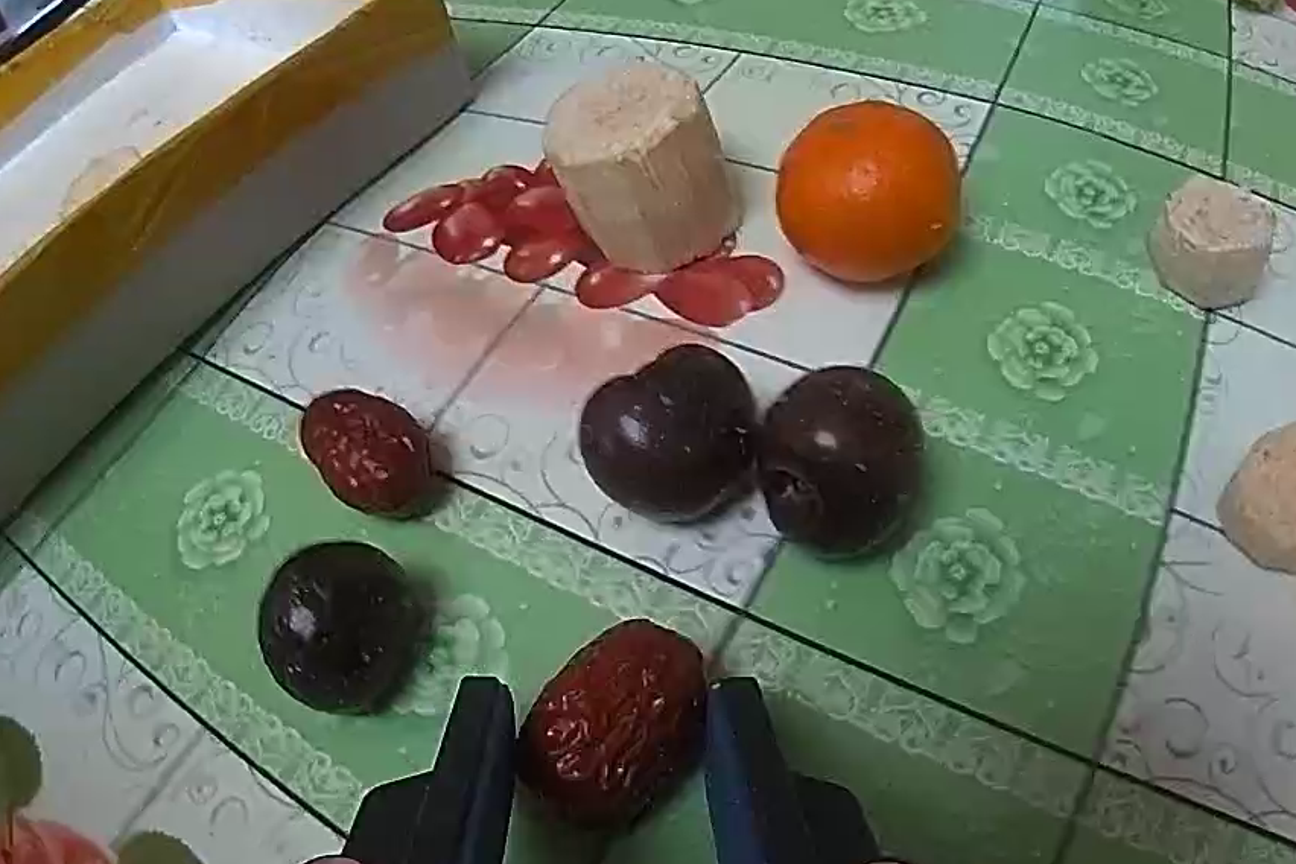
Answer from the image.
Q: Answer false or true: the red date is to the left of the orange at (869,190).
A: true
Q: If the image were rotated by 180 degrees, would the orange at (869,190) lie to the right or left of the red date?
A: left
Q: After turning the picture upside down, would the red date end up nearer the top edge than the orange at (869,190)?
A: yes
